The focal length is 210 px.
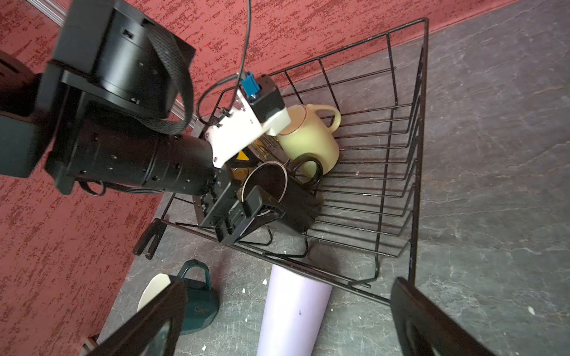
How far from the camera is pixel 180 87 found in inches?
6.21

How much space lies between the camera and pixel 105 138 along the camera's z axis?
0.505 feet

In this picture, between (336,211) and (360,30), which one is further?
(360,30)

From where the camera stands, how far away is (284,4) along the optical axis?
440 mm

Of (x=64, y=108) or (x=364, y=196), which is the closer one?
(x=64, y=108)

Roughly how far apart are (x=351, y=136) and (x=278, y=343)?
0.33 metres

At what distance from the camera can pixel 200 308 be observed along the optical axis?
14.27 inches

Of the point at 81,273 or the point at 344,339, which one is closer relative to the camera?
the point at 344,339

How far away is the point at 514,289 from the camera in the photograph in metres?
0.22

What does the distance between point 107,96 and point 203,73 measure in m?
0.60

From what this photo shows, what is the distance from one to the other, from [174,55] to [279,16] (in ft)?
1.36

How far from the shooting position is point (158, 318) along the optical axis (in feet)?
0.23

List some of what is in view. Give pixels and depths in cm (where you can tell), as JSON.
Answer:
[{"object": "pale green mug", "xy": [310, 138], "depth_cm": 31.2}, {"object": "lilac tumbler", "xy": [293, 313], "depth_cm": 25.5}, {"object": "black wire dish rack", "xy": [394, 183]}, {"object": "black mug", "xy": [290, 200], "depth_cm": 28.6}]

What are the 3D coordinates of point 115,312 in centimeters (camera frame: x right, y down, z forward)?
(-46.1, 34.1, 58.1)

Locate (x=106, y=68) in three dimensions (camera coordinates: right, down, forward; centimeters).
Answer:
(-11.8, -6.8, 13.7)

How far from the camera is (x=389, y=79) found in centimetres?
41.5

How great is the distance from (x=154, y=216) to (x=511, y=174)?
83.2 centimetres

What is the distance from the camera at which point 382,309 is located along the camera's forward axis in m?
0.27
